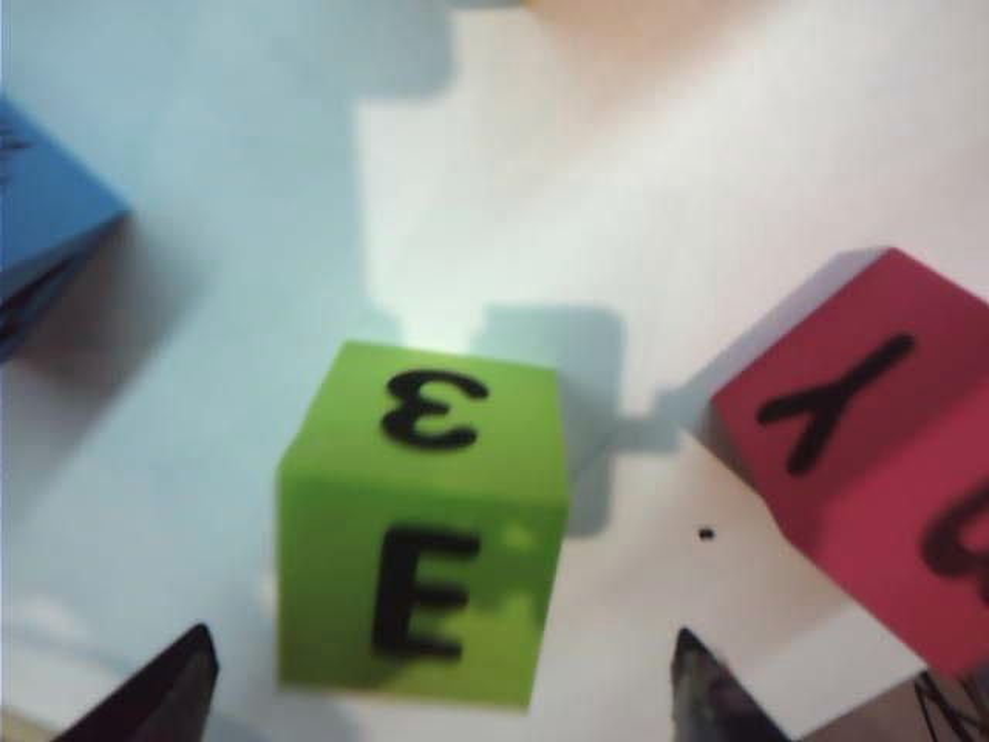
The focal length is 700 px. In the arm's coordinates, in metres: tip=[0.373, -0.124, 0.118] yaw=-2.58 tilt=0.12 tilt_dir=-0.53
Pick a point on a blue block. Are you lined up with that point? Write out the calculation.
Blue block: pixel (56, 209)
Spot straight below the gripper: (463, 532)
Error right in the picture ~ -0.079 m
Error up in the picture ~ 0.047 m
Picture right, in the arm's axes = (cos(yaw), sin(yaw)) = (cos(-2.58), sin(-2.58)) = (-0.846, -0.533)
Picture up, in the arm's axes = (-sin(yaw), cos(yaw)) = (0.533, -0.846)
Move = error right * picture right + error up * picture up = -0.079 * (-0.846, -0.533) + 0.047 * (0.533, -0.846) = (0.092, 0.002) m
New position = tip + move = (0.373, -0.124) + (0.092, 0.002) = (0.465, -0.122) m
Length of the move = sqrt(0.092**2 + 0.002**2) = 0.092 m
Lined up (within 0.02 m)? 0.092 >= 0.02, so no
